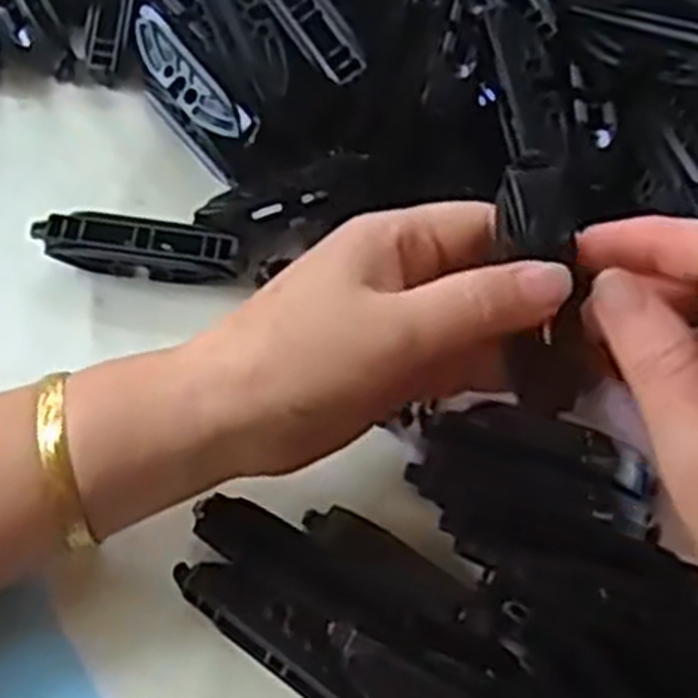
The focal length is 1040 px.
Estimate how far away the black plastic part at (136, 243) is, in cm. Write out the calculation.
Edge pixels: (30, 233), (244, 262)
Physical size ≈ 8.3 cm
Apparent size = √((244 - 30)² + (262 - 233)²) = 216 px
Distance from the camera = focal length · physical size / apparent size = 1040 · 8.3 / 216 = 40.0 cm
